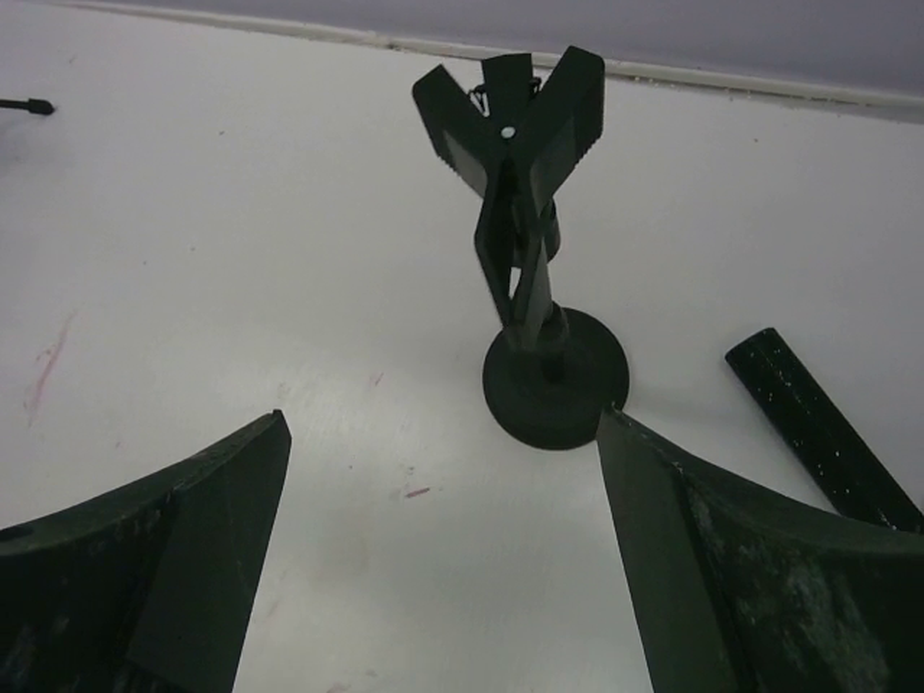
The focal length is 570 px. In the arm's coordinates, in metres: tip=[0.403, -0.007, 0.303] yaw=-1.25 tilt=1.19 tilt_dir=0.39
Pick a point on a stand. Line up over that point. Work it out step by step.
Stand: at (514, 136)
Going straight down, the gripper lands at: (525, 494)
Offset right in the image ≈ 0.023 m
Offset up in the image ≈ 0.068 m
Image right, in the arm's axes = (cos(yaw), sin(yaw)) = (cos(-1.25), sin(-1.25)) = (0.315, -0.949)
Image up, in the arm's axes = (-sin(yaw), cos(yaw)) = (0.949, 0.315)
Move = offset right * image right + offset up * image up = 0.023 * (0.315, -0.949) + 0.068 * (0.949, 0.315) = (0.072, 0.000) m
Goal = tip + move = (0.403, -0.007) + (0.072, 0.000) = (0.475, -0.007) m
Distance to move = sqrt(0.072^2 + 0.000^2) = 0.072 m
Lined up before moving (within 0.02 m)? 0.072 >= 0.02, so no
